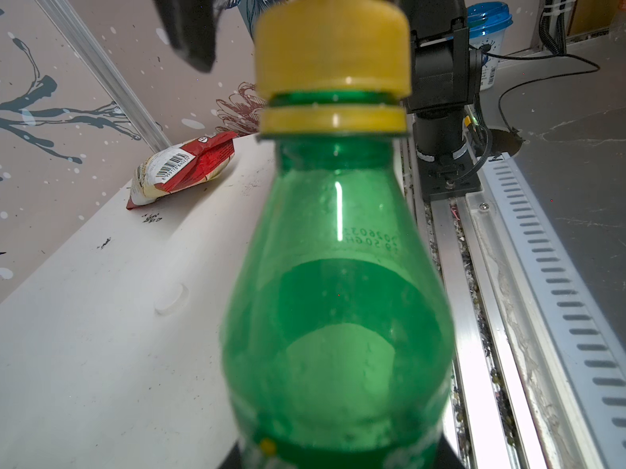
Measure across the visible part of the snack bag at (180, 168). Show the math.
Real size: about 7.8 cm
Edge pixels: (172, 145), (188, 187)
Size in the image = sqrt((188 - 172)^2 + (187 - 145)^2) = 45 px
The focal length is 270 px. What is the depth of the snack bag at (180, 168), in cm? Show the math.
Depth = focal length * real size / size in the image = 270 * 7.8 / 45 = 46.8 cm
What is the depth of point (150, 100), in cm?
74.8
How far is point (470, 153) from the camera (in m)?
0.393
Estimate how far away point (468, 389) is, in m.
0.204
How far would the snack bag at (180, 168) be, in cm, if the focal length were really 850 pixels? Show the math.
Depth = focal length * real size / size in the image = 850 * 7.8 / 45 = 147.3 cm
